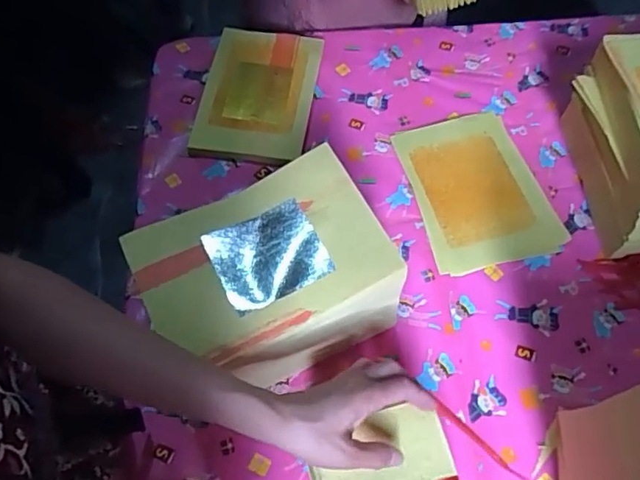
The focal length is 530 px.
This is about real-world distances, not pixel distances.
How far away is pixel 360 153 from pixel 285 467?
1.388ft

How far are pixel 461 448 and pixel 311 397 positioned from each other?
246 millimetres

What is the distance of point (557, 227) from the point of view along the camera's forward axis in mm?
693

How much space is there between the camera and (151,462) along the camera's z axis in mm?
582

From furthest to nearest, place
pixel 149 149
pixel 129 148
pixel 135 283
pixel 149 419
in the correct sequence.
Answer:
pixel 129 148
pixel 149 149
pixel 149 419
pixel 135 283

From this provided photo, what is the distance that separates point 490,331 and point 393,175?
0.25 metres

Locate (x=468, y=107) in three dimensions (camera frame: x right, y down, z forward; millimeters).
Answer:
(219, -196, 784)

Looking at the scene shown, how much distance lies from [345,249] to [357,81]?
395mm

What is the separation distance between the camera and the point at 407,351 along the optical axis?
63.4 centimetres

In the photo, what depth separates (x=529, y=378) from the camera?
2.020ft

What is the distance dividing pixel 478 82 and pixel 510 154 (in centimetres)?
13.7

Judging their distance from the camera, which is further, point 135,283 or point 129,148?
point 129,148

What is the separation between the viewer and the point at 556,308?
647mm

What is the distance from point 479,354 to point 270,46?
0.54 meters

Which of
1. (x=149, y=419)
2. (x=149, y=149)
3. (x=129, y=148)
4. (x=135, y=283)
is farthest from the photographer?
(x=129, y=148)

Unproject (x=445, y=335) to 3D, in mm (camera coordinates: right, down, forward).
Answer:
(153, 116, 642)

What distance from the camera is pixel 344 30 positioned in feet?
2.82

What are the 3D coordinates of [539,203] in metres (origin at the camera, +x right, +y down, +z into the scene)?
(0.296, -0.049, 0.711)

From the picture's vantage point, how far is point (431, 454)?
0.47m

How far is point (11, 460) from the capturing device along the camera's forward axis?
28.2 centimetres

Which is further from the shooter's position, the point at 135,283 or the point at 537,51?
the point at 537,51

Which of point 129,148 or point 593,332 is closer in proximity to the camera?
point 593,332

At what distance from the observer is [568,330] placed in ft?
2.08
